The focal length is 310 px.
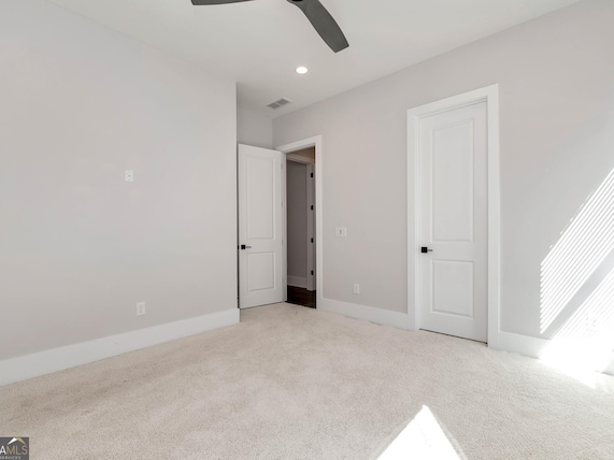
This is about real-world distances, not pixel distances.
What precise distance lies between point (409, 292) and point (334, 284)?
106 cm

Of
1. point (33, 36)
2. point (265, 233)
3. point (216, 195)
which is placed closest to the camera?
point (33, 36)

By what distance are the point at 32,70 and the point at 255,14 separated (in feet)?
5.81

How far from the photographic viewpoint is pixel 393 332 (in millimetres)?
3315

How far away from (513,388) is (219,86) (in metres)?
3.95

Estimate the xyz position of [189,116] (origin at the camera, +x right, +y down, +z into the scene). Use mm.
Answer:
(-1267, -1224, 3356)

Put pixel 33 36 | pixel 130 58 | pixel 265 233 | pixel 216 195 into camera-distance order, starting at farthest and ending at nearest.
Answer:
1. pixel 265 233
2. pixel 216 195
3. pixel 130 58
4. pixel 33 36

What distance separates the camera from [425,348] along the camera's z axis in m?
2.87

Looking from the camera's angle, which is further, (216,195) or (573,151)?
(216,195)

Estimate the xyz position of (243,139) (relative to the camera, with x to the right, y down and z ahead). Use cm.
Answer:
(-93, -133, 457)

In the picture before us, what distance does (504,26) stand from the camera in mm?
2745

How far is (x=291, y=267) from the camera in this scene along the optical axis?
643cm

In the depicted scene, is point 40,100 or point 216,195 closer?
point 40,100

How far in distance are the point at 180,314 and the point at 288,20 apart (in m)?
2.97

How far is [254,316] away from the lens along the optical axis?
3.97 metres

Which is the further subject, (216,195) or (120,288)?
(216,195)

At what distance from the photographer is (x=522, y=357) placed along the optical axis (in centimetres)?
265

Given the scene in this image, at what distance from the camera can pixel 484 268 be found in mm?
2984

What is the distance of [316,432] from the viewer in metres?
1.67

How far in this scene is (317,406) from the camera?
75.1 inches

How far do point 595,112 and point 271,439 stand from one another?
126 inches

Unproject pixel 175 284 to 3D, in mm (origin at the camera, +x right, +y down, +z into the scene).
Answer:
(-1366, 565, 3232)

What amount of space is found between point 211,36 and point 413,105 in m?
2.15
